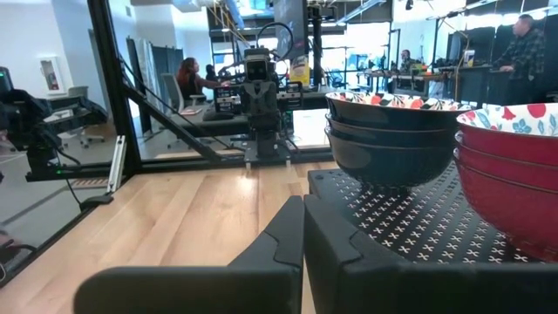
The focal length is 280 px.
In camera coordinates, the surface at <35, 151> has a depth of 708 mm.
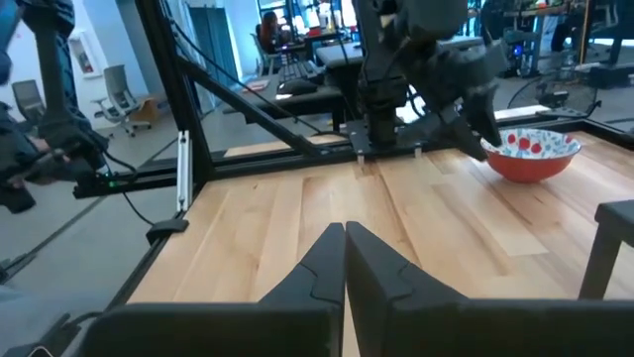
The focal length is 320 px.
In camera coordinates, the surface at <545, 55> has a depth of 3977 mm.
